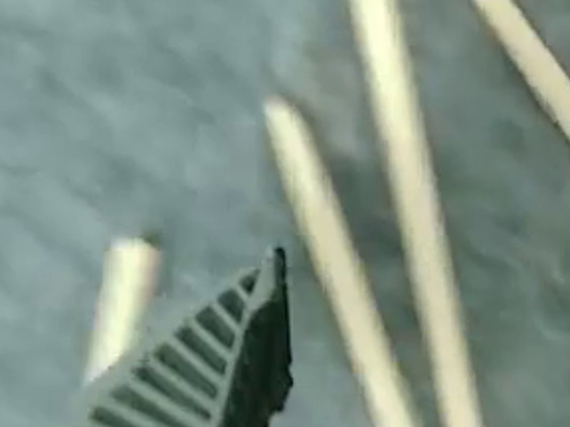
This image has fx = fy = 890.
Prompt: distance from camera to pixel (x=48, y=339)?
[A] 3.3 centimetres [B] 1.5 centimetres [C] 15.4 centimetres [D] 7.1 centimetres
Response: C

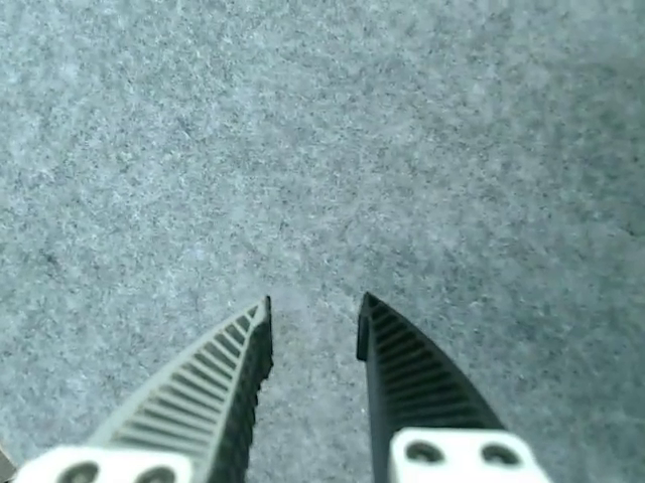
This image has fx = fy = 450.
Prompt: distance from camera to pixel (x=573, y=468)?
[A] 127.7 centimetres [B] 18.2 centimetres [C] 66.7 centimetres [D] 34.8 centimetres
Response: B

